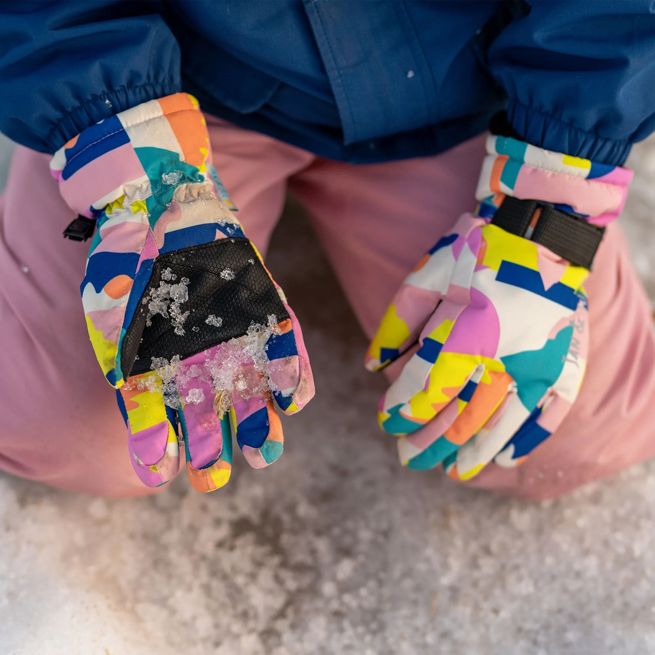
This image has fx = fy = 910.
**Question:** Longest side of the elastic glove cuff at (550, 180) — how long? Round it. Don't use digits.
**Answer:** Eight centimetres

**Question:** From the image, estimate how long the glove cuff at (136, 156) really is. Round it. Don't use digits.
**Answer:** Eight centimetres

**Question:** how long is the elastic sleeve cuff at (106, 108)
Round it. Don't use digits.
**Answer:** Eight centimetres

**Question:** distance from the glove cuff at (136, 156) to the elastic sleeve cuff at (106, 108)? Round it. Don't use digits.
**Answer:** Three centimetres

